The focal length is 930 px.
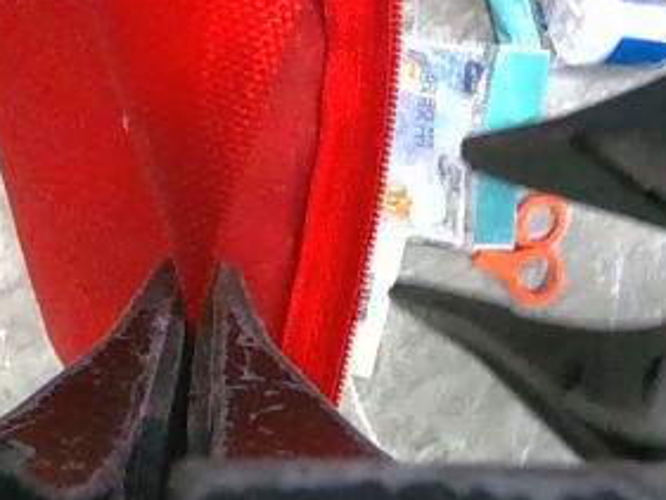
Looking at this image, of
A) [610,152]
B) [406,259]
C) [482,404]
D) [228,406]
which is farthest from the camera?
[482,404]

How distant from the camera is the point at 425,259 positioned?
14.13 inches

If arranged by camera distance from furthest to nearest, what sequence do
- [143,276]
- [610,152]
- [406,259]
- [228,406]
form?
[406,259] → [610,152] → [143,276] → [228,406]

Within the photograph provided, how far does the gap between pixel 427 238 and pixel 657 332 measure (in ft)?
0.60

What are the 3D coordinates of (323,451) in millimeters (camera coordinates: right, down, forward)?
(-1, 17, 80)

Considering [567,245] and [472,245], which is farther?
[567,245]

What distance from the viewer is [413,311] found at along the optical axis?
0.25m

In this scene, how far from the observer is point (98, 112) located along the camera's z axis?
14.1 cm

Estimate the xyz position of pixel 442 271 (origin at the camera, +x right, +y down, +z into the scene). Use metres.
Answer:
(0.041, 0.008, 0.365)

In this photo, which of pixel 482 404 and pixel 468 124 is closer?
pixel 468 124

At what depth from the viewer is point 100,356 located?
10.2 cm

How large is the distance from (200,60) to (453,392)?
0.948ft

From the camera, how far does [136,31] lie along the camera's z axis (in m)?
0.11

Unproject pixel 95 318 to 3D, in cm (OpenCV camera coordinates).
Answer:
(-4.4, 1.3, 17.0)

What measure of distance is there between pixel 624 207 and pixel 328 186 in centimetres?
12.1

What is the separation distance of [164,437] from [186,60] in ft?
0.16

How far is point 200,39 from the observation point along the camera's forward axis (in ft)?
0.35

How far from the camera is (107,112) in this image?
138 millimetres

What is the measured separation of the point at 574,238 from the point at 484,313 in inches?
7.40

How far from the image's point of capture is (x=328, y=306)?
17.4cm

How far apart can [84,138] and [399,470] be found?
123mm

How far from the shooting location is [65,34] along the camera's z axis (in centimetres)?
13.7

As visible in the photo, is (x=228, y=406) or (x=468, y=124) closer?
(x=228, y=406)
